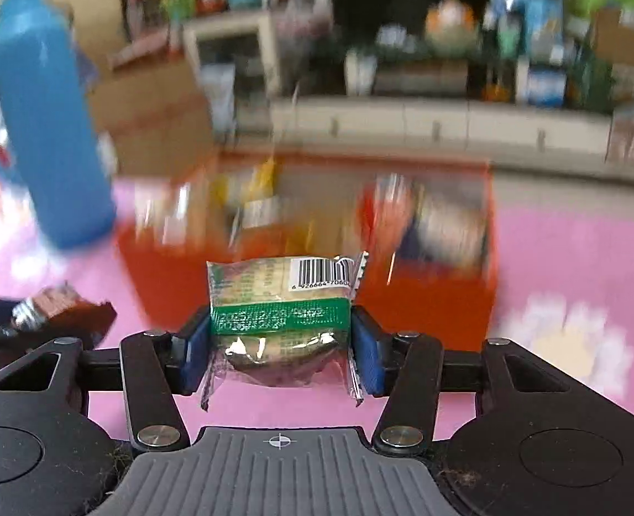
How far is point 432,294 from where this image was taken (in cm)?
23.0

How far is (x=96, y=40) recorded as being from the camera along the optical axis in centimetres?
190.6

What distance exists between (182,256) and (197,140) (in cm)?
149.4

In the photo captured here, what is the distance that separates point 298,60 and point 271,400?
1666 mm

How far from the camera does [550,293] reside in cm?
33.6

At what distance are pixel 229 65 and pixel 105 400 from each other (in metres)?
1.809

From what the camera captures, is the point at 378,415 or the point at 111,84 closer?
the point at 378,415

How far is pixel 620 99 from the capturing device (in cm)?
114.5

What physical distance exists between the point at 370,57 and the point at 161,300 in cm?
145.8

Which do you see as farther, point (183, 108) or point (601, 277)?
point (183, 108)

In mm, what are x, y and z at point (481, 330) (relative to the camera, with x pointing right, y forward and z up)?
(100, 236, -45)

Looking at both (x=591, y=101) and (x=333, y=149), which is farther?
(x=333, y=149)

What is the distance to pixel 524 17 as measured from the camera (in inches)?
47.38

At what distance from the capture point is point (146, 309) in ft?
1.128

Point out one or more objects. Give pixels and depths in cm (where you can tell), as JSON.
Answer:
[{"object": "green-banded cracker packet", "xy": [282, 299], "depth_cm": 12.5}, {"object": "brown packet", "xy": [61, 307]}, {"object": "orange box", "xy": [431, 310], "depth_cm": 23.6}]

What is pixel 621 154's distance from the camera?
1.181m

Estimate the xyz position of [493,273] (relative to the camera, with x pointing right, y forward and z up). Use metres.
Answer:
(0.097, 0.212, -0.010)

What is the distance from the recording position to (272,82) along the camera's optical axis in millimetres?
1672
